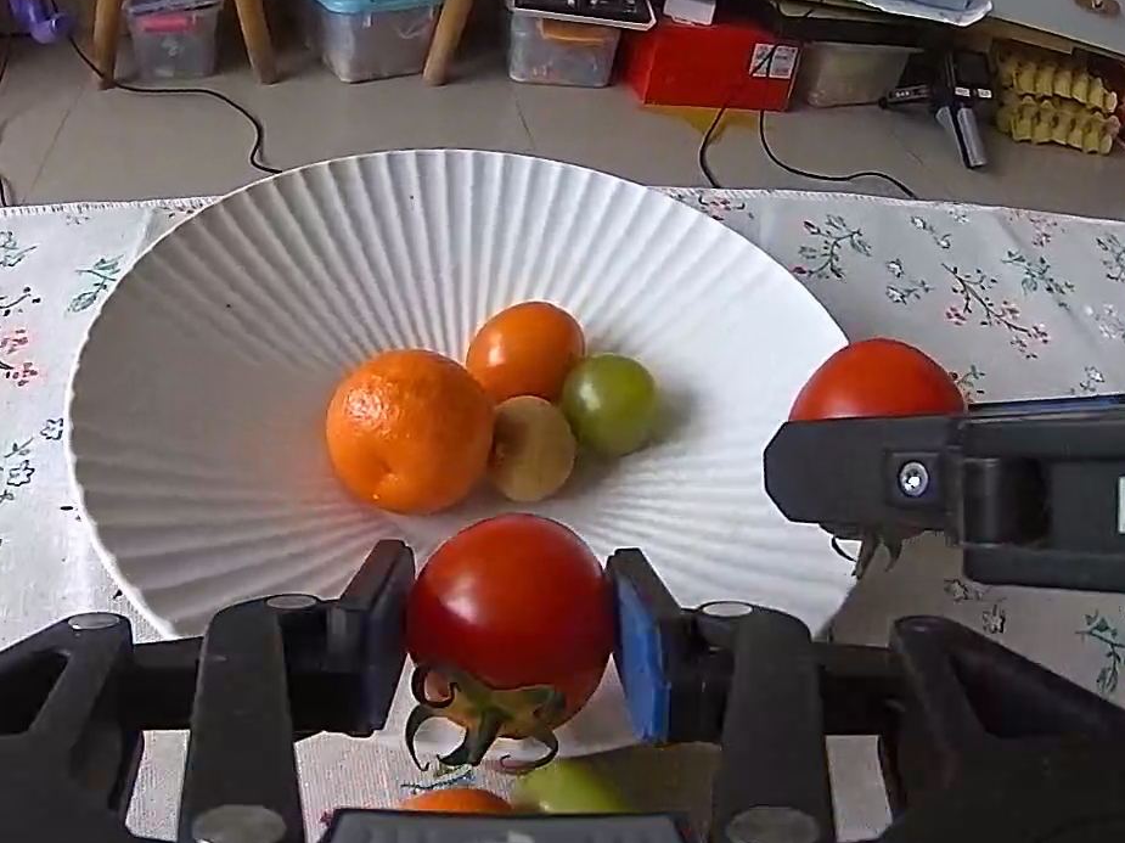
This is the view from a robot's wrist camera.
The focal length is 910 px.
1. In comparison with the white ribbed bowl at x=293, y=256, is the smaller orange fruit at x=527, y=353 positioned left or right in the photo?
Right
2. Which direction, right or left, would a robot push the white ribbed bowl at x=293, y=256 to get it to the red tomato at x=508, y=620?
Right
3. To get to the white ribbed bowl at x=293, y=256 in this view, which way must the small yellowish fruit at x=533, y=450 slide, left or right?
Left
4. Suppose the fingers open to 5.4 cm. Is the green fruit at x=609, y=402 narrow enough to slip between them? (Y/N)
Y
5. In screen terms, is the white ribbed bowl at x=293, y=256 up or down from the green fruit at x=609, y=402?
Up
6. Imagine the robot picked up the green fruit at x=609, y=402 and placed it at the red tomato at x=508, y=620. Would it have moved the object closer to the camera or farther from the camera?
Closer
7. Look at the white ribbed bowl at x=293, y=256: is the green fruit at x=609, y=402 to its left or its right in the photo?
Right
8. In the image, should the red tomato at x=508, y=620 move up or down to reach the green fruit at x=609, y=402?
Up
